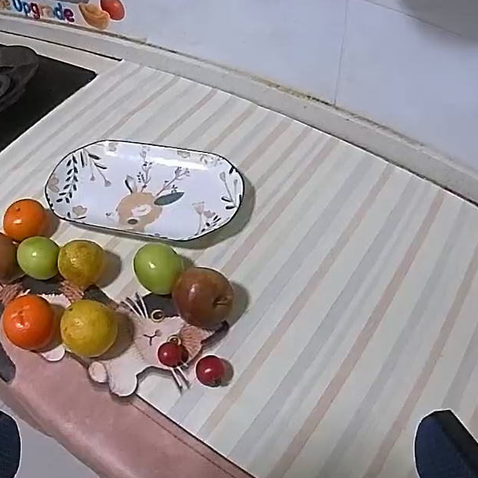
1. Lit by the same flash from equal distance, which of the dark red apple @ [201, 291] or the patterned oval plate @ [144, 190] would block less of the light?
the dark red apple
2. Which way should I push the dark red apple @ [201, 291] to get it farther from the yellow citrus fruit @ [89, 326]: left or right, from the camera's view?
right
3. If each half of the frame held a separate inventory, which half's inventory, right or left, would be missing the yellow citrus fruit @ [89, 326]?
right
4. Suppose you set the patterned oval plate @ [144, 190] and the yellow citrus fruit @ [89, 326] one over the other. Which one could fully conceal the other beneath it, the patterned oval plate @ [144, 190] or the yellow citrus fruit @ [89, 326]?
the patterned oval plate
